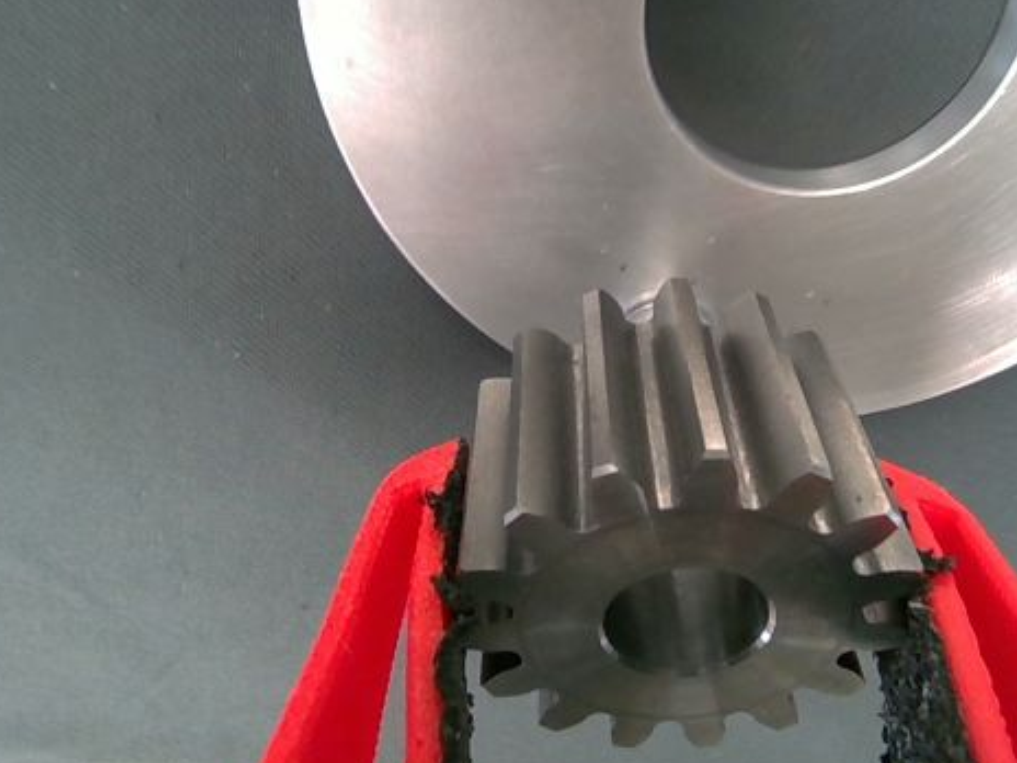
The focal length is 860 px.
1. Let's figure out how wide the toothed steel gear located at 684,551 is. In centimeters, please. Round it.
4 cm
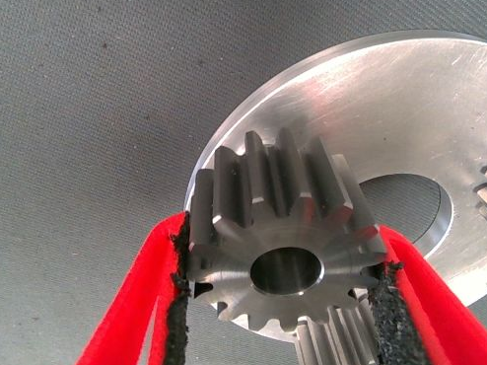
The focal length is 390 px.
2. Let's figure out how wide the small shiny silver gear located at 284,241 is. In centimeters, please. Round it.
4 cm
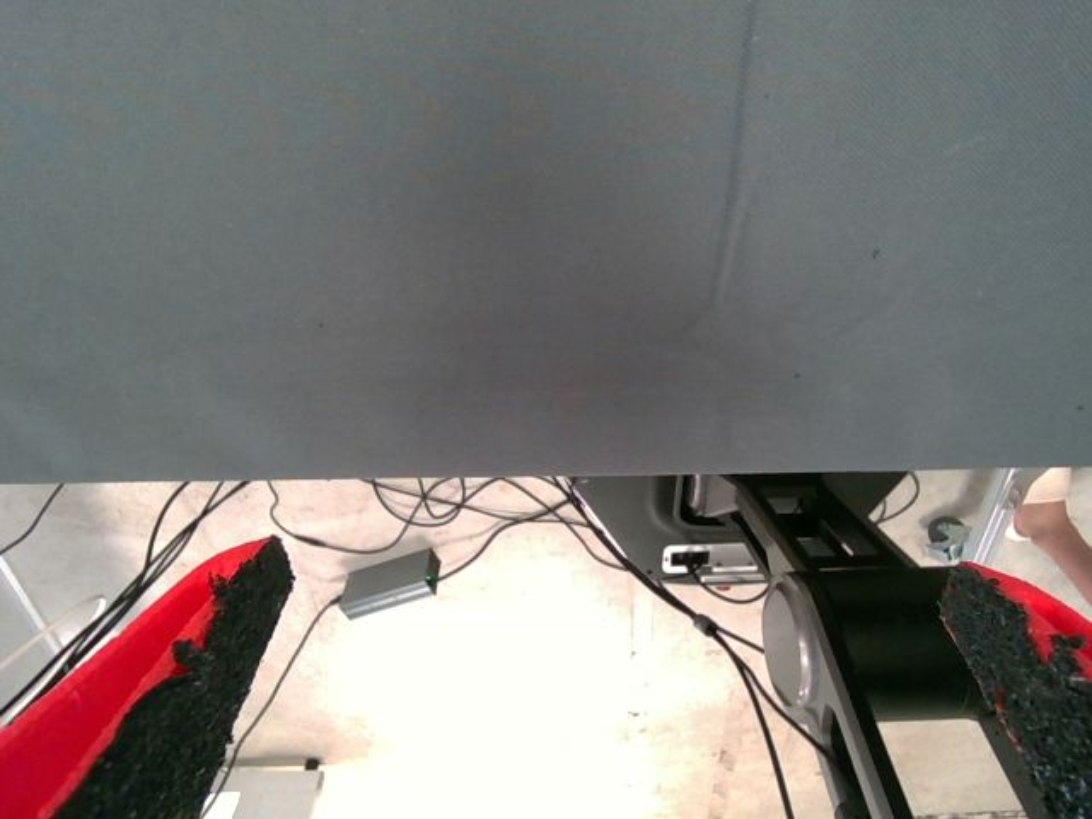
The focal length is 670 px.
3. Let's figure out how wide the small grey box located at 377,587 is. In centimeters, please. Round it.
10 cm
